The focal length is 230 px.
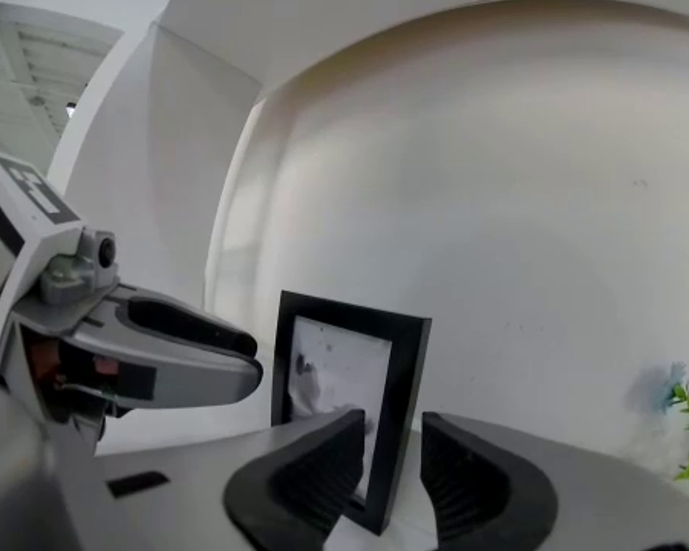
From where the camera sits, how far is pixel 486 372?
14.1 cm

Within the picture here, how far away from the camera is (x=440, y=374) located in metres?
0.166

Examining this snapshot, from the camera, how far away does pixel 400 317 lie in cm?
11.6

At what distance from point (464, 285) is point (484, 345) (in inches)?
1.97

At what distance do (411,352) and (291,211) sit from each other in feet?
1.066

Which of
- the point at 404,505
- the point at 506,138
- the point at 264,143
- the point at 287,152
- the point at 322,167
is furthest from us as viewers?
the point at 264,143

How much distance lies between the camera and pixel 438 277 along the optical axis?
184 millimetres

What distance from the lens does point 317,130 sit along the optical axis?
376 millimetres

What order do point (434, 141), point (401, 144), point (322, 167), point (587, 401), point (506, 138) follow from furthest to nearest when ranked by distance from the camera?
point (322, 167) > point (401, 144) > point (434, 141) > point (506, 138) > point (587, 401)

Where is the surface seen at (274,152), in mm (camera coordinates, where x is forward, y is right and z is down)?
(483, -156, -265)

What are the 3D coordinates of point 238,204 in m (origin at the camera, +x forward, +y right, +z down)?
(0.574, -0.269, -0.180)

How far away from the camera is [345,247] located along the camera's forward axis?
0.273 metres

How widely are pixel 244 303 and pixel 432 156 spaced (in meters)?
0.405

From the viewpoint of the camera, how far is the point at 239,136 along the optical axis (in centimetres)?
37.1

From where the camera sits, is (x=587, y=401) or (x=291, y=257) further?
(x=291, y=257)

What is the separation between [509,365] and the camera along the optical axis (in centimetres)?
13.0

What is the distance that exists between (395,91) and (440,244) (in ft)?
0.763

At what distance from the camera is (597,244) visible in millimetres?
100

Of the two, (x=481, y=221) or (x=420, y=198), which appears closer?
(x=481, y=221)

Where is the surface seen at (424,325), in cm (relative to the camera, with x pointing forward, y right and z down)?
(10.9, 4.0, 2.5)

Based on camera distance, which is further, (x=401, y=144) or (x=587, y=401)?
(x=401, y=144)

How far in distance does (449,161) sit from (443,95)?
0.095 metres

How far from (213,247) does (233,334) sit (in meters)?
0.603
